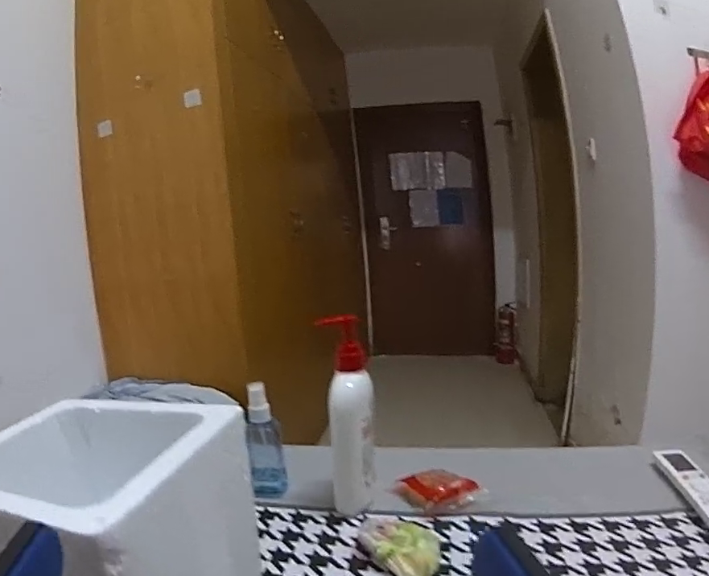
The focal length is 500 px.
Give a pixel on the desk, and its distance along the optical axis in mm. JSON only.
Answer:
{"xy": [549, 474], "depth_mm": 530}

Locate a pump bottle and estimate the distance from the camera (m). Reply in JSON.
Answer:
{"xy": [352, 438], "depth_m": 0.457}

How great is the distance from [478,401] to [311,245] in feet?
4.638

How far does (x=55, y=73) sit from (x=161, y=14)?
0.441 meters

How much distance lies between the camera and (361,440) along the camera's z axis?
1.516ft

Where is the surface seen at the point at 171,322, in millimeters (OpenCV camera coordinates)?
(-632, 111, 1624)

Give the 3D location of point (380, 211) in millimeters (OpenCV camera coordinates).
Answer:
(220, -632, 4024)

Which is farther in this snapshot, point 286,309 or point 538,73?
point 538,73

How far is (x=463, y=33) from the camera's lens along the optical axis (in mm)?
3477

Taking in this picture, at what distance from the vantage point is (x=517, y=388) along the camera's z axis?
10.419ft

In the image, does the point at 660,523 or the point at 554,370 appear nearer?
the point at 660,523

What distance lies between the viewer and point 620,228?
4.918 feet

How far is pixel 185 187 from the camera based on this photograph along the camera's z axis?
5.097 ft

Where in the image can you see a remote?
[702, 487]

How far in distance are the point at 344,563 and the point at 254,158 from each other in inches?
63.31

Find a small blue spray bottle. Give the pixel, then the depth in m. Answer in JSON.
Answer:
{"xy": [265, 442], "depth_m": 0.512}

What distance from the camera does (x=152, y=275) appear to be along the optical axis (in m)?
1.615

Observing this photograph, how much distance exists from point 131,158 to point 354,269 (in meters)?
2.237

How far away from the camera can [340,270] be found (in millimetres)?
3157

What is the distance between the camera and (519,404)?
112.63 inches

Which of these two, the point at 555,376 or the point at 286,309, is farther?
the point at 555,376
